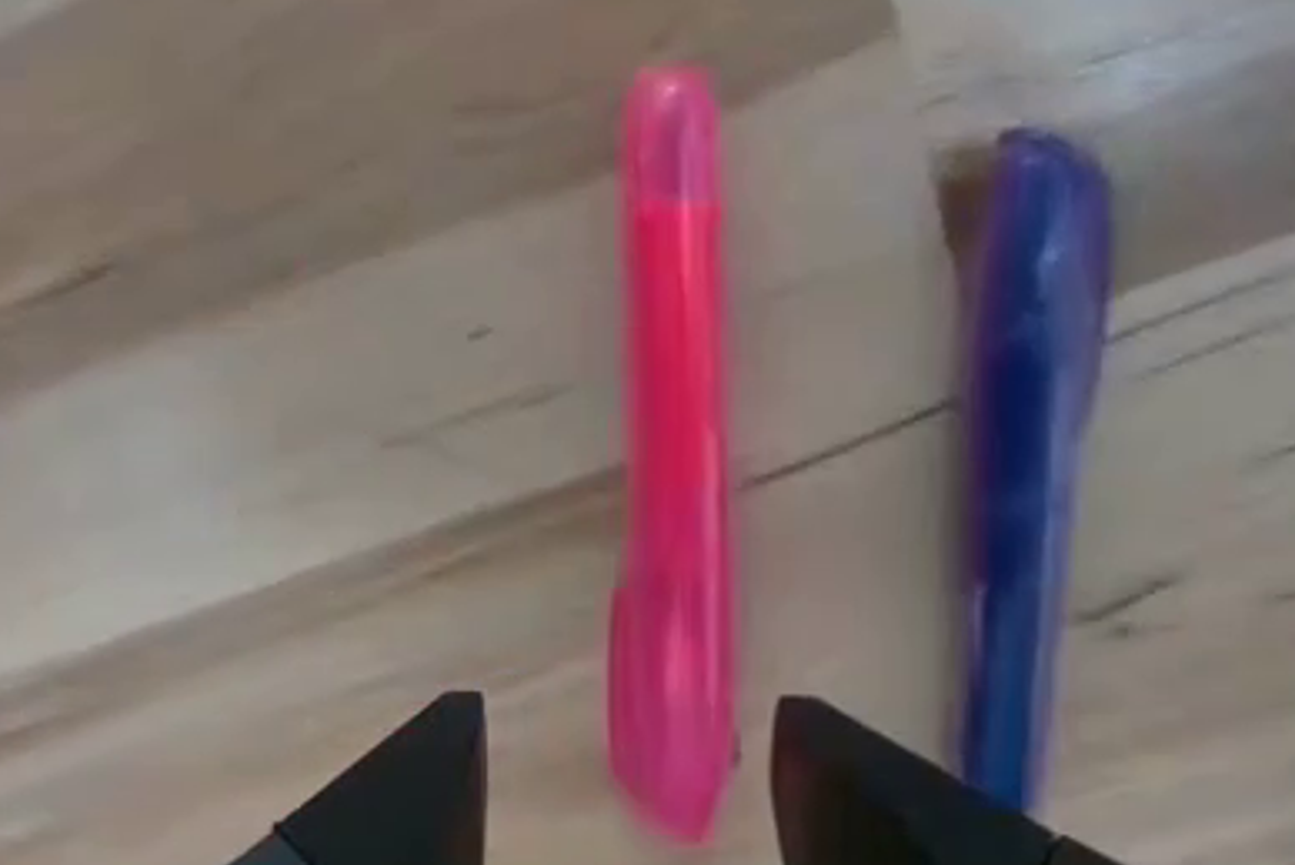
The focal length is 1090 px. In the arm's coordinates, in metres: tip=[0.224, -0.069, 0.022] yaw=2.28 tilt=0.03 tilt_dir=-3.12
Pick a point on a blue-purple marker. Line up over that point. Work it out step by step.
Blue-purple marker: at (1026, 455)
Spot straight below the gripper: (629, 665)
Gap right in the picture ≈ 0.042 m
Gap up in the picture ≈ 0.027 m
Picture right, in the arm's axes = (cos(yaw), sin(yaw)) = (cos(2.28), sin(2.28)) = (-0.651, 0.759)
Picture up, in the arm's axes = (-sin(yaw), cos(yaw)) = (-0.759, -0.651)
Move = gap right · picture right + gap up · picture up = 0.042 · (-0.651, 0.759) + 0.027 · (-0.759, -0.651) = (-0.048, 0.014) m
New position = tip + move = (0.224, -0.069) + (-0.048, 0.014) = (0.176, -0.055) m
Distance to move = √((-0.048)² + 0.014²) = 0.050 m
Lined up before moving (within 0.02 m)? 0.050 ≥ 0.02, so no
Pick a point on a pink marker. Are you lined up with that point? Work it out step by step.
Pink marker: at (665, 455)
Spot straight below the gripper: (629, 665)
Gap right in the picture ≈ 0.004 m
Gap up in the picture ≈ 0.026 m
Picture right, in the arm's axes = (cos(yaw), sin(yaw)) = (cos(2.28), sin(2.28)) = (-0.651, 0.759)
Picture up, in the arm's axes = (-sin(yaw), cos(yaw)) = (-0.759, -0.651)
Move = gap right · picture right + gap up · picture up = 0.004 · (-0.651, 0.759) + 0.026 · (-0.759, -0.651) = (-0.022, -0.014) m
New position = tip + move = (0.224, -0.069) + (-0.022, -0.014) = (0.202, -0.083) m
Distance to move = √((-0.022)² + (-0.014)²) = 0.026 m
Lined up (within 0.02 m)? 0.026 ≥ 0.02, so no
